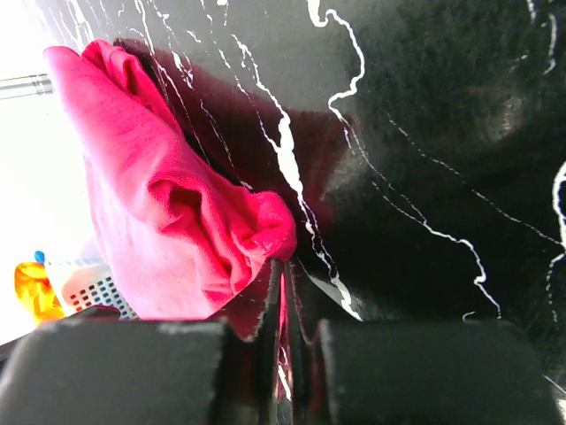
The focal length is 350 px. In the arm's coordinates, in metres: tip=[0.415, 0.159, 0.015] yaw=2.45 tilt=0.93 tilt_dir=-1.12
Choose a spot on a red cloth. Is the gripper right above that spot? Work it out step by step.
Red cloth: at (187, 238)
Spot straight below the gripper: (290, 257)
Offset right in the image ≈ -0.025 m
Offset up in the image ≈ 0.012 m
Image right, in the arm's axes = (cos(yaw), sin(yaw)) = (cos(2.45), sin(2.45)) = (-0.770, 0.638)
Image up, in the arm's axes = (-sin(yaw), cos(yaw)) = (-0.638, -0.770)
Move = offset right × image right + offset up × image up = -0.025 × (-0.770, 0.638) + 0.012 × (-0.638, -0.770) = (0.012, -0.025) m
Target = tip + move = (0.415, 0.159) + (0.012, -0.025) = (0.427, 0.134) m
Distance to move = √(0.012² + (-0.025)²) = 0.028 m
Lined up (within 0.02 m)? 0.028 ≥ 0.02, so no
